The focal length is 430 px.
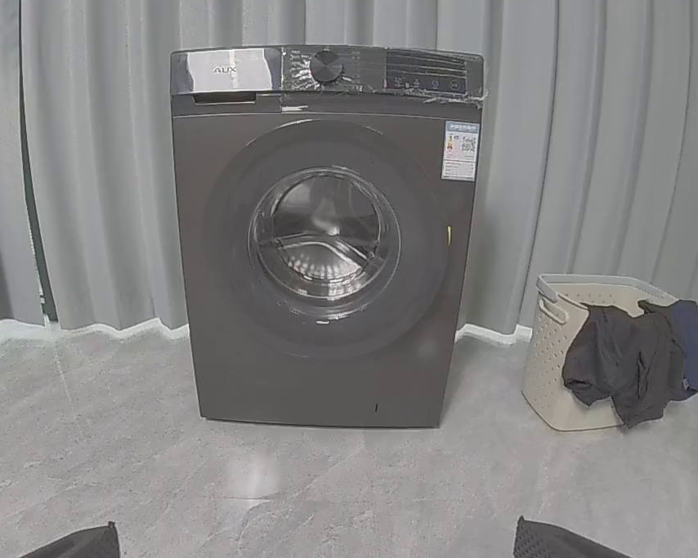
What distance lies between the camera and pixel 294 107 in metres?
0.77

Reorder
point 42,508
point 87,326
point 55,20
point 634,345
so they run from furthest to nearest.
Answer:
point 87,326, point 55,20, point 634,345, point 42,508

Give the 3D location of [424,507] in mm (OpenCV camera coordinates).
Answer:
(161, 460, 788)

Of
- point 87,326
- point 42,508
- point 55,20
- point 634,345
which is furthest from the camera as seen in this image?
point 87,326

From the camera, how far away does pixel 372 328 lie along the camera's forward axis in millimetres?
878

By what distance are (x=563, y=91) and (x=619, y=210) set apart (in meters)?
0.47

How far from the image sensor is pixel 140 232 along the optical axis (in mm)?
1394

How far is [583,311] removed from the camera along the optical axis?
92.3cm

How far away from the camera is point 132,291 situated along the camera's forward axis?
1425 mm

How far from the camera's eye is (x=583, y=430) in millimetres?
1032

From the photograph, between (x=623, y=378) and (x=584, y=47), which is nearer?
(x=623, y=378)

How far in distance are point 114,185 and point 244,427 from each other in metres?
0.93

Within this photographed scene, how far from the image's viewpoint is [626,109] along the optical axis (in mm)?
1324

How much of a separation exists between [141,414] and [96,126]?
0.93 metres

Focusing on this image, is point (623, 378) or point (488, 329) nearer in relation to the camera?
point (623, 378)

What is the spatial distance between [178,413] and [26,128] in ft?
3.56

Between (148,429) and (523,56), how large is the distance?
1571 mm

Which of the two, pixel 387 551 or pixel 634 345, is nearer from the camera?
pixel 387 551

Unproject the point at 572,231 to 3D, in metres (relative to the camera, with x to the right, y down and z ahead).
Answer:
(0.786, -0.175, 1.420)

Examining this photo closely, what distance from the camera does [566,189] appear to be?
140.2cm

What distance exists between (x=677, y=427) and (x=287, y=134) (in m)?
1.32

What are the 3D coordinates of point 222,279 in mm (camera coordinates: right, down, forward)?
(-258, -2, 849)

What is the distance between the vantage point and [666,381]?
0.91 meters
